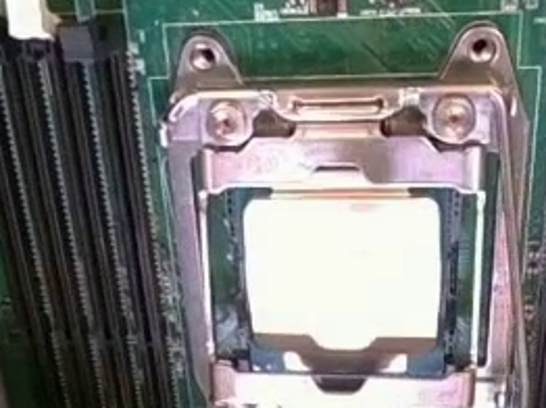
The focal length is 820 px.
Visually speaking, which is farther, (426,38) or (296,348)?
(296,348)

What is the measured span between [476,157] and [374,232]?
0.026 m

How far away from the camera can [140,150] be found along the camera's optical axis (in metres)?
0.185

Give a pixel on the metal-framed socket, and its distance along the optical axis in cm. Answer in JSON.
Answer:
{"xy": [196, 302], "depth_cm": 19.5}

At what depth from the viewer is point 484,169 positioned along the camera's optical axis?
0.561 ft

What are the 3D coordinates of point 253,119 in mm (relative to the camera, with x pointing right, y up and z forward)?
(-4, 17, 174)

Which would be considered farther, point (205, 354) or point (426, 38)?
point (205, 354)

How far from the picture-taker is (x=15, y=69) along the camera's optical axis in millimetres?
179

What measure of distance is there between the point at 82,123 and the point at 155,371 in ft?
0.213

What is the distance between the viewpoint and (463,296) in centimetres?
18.2

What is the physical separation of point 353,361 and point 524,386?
41mm

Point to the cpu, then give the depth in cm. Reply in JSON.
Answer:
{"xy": [346, 271], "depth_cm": 18.1}

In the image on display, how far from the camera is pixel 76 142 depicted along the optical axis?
0.184m

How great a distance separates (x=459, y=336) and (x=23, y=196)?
10.7 centimetres

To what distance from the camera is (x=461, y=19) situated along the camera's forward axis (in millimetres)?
166

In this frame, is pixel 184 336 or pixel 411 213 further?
pixel 184 336

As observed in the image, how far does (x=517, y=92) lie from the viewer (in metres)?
0.168

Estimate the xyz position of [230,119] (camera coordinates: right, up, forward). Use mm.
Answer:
(-9, 17, 174)

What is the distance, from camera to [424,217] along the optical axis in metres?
0.174
